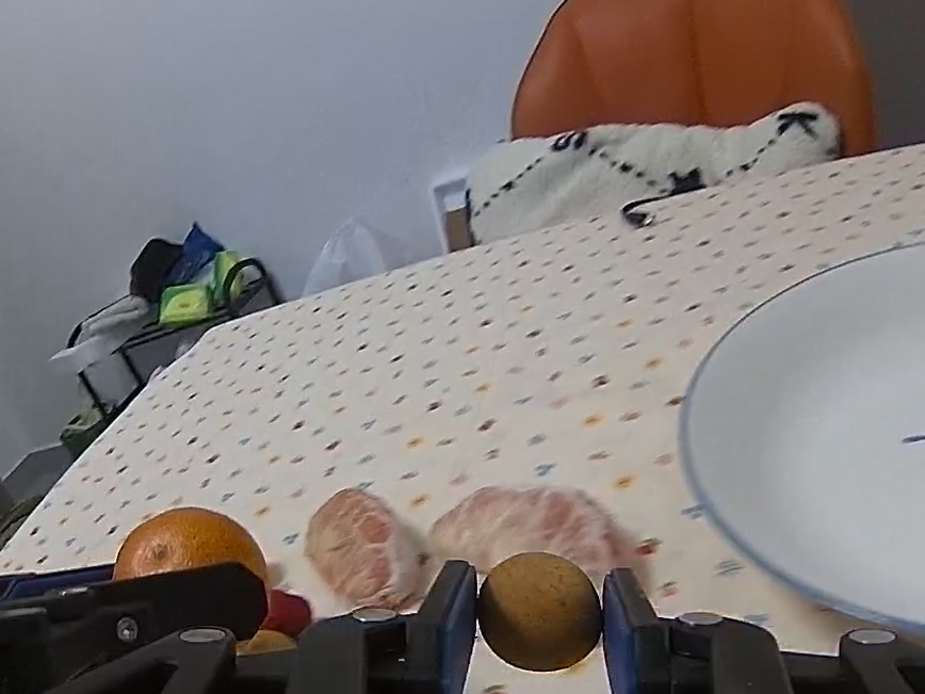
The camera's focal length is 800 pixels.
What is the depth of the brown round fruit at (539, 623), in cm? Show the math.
Actual span: about 2.0 cm
Endpoints: (539, 553), (539, 671)
Span in pixels = 671 - 553 = 118 px
Depth = focal length * actual span / span in pixels = 800 * 2.0 / 118 = 13.6 cm
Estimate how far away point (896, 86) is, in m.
1.542
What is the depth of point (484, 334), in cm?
45.4
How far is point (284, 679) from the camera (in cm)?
8.5
